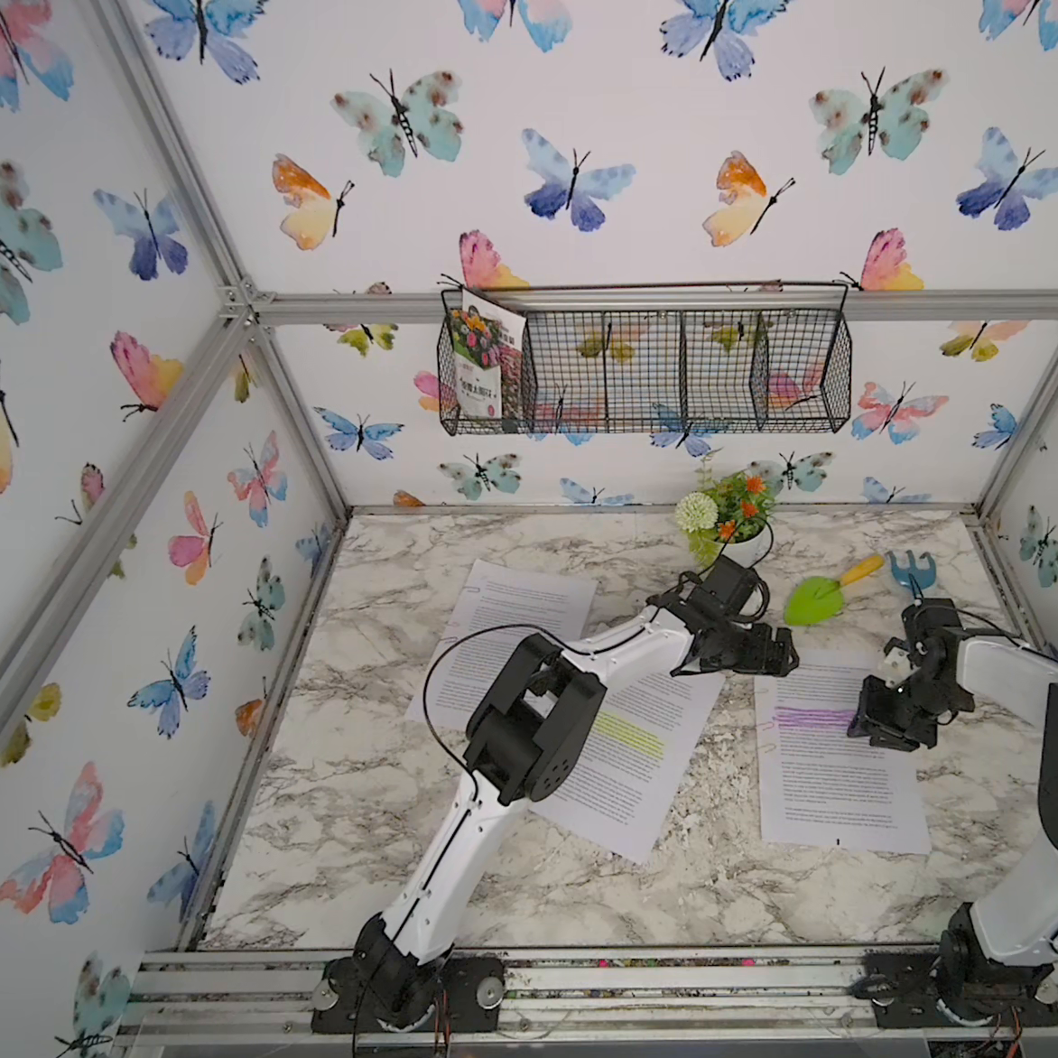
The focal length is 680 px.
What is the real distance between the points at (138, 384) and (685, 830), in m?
0.852
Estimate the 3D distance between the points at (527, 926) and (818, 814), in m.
0.387
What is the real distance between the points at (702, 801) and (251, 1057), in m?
0.568
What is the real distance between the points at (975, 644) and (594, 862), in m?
0.514
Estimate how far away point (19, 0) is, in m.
0.635
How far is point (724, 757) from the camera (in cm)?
93.7
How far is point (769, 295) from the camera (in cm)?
95.7
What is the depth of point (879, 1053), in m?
0.718
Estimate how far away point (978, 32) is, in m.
0.736
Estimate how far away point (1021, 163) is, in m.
0.838
